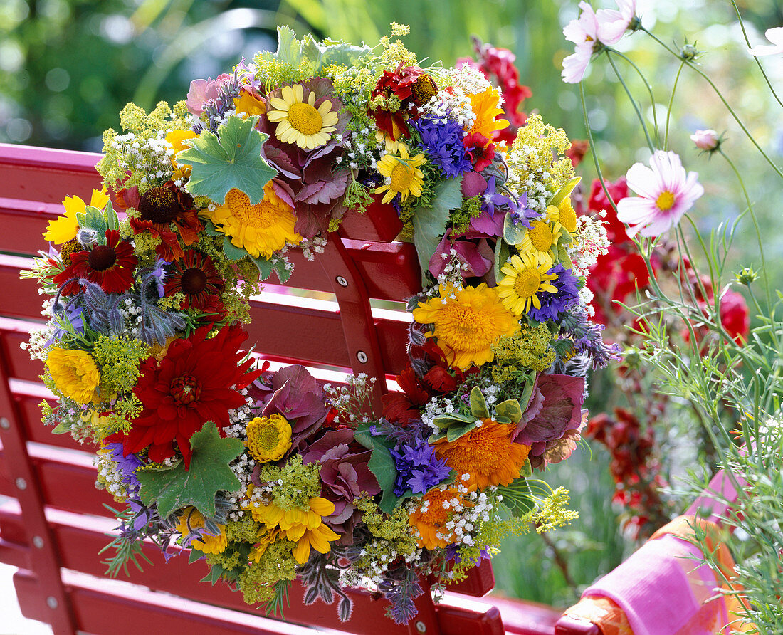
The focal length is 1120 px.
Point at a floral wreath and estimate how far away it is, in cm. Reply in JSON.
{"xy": [281, 423], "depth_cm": 70.8}
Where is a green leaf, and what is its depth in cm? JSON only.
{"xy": [435, 220], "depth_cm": 69.1}
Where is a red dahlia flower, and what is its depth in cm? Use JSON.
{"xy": [186, 392], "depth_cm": 68.1}
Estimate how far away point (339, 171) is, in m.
0.689
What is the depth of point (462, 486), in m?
0.689
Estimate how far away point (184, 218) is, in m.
0.695
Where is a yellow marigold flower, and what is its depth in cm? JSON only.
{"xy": [467, 322], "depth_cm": 69.3}
